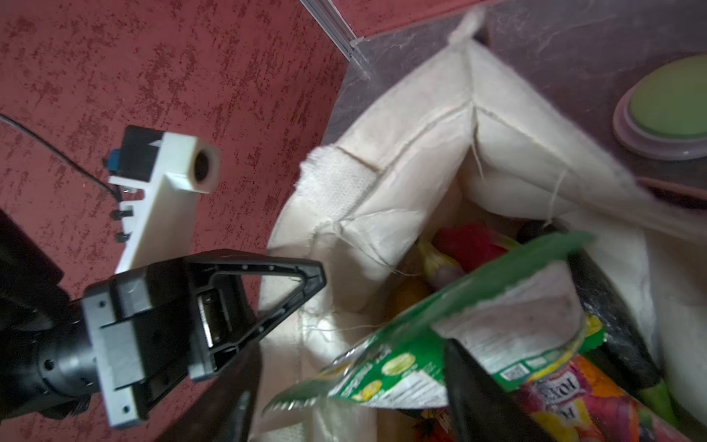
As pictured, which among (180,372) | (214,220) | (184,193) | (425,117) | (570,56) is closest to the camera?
(425,117)

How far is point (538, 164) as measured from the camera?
104 millimetres

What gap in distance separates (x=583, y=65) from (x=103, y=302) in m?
0.48

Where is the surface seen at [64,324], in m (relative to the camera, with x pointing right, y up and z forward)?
(-0.164, -0.059, 0.143)

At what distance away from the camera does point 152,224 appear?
0.478 feet

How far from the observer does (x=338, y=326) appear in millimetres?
168

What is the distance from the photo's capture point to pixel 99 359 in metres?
0.11

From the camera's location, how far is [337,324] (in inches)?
6.60

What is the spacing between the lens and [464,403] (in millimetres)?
81

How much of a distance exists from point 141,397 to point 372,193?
14.4 centimetres

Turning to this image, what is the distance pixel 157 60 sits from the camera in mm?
382

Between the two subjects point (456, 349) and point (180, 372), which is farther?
point (180, 372)

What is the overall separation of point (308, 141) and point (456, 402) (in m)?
0.59

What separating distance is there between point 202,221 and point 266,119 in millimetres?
234

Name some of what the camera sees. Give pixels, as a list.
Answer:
- packet [421,344]

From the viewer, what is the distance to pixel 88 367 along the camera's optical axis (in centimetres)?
13.3

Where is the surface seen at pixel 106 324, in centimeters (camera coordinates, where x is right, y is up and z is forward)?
(-11.0, -4.7, 11.2)
